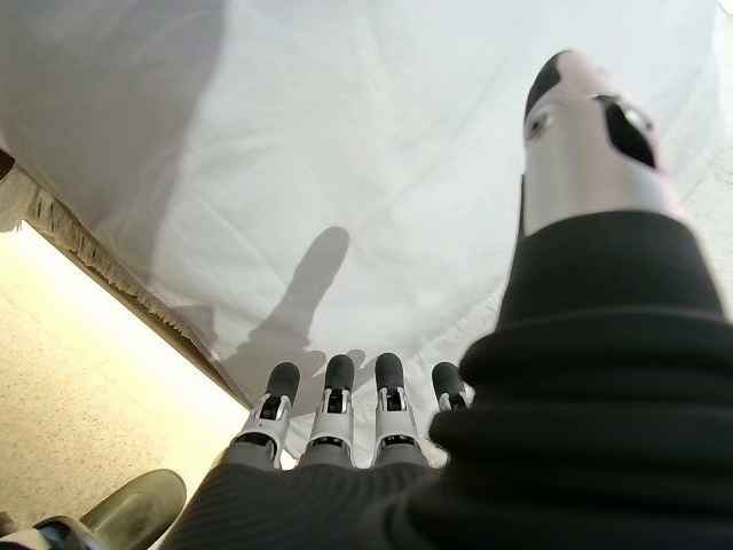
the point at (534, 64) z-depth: 183 mm
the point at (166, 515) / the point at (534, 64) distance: 512 mm
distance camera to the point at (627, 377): 48 mm
